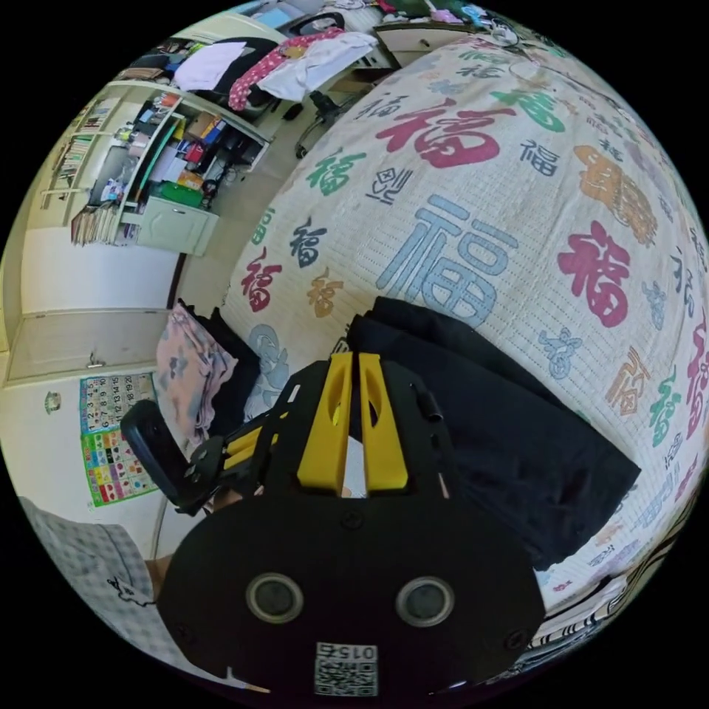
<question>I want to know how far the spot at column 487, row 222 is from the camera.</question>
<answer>~214 millimeters</answer>
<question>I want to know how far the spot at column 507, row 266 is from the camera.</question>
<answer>~211 millimeters</answer>
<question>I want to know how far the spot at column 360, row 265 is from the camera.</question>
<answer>~298 millimeters</answer>
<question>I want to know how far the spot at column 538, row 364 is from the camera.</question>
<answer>~202 millimeters</answer>
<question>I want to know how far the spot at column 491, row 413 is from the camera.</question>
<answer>~218 millimeters</answer>
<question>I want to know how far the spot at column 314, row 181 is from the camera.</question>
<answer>~326 millimeters</answer>
